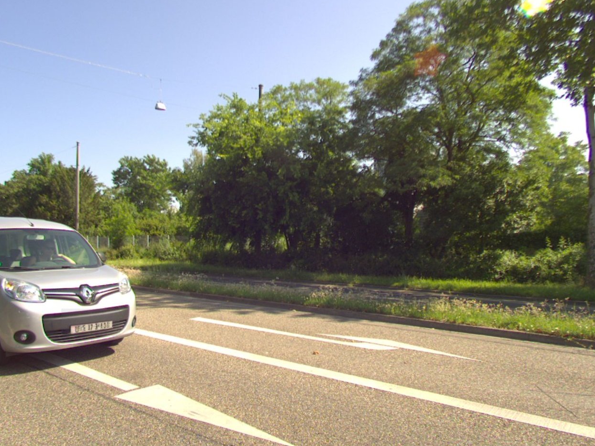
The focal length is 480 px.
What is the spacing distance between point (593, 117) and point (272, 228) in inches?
520

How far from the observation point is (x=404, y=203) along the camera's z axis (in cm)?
2598

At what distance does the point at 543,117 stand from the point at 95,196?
141 feet

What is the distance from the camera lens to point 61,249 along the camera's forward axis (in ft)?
24.3

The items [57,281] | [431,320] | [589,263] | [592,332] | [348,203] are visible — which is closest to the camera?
[57,281]

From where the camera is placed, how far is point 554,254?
19.3 m

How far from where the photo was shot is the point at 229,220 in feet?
76.6

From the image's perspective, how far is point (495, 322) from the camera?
7.98 m

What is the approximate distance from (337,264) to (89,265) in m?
17.1

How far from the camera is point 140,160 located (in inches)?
2382

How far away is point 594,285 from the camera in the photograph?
16233mm

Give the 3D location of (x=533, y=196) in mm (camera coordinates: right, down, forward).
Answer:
(9544, -1030, 20675)

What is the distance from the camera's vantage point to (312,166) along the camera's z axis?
890 inches

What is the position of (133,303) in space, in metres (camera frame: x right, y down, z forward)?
(-2.08, 1.00, 5.86)

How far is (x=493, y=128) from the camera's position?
2320 centimetres

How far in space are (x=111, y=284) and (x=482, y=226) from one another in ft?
54.9

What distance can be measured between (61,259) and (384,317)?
555 centimetres

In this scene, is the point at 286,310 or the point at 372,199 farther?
the point at 372,199

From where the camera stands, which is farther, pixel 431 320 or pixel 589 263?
pixel 589 263

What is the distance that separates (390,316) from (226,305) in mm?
3763

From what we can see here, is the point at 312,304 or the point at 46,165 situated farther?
the point at 46,165

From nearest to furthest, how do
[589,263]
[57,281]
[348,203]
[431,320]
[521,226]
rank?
1. [57,281]
2. [431,320]
3. [589,263]
4. [521,226]
5. [348,203]

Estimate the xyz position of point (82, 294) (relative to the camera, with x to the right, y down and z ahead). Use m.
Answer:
(-2.48, 0.79, 5.25)
